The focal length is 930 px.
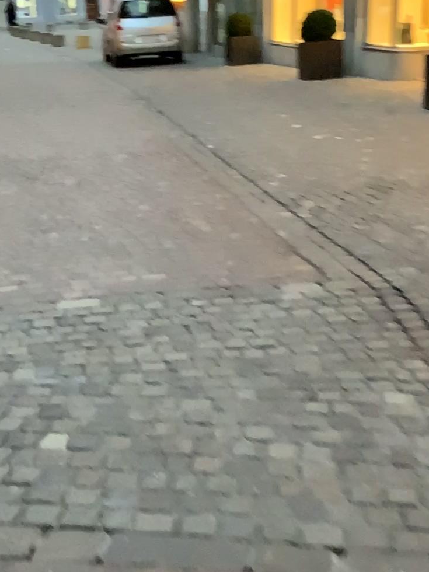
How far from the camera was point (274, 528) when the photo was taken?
233 centimetres

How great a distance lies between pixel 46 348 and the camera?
3604mm

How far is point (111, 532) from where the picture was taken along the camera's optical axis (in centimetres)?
232

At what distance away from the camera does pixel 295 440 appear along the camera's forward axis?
2800 mm

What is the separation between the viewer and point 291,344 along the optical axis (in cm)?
358

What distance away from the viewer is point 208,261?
4636mm

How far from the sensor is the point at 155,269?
4529mm

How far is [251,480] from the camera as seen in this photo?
257 cm

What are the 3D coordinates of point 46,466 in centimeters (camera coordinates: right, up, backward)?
(-49, -53, -267)

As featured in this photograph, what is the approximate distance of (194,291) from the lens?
424cm
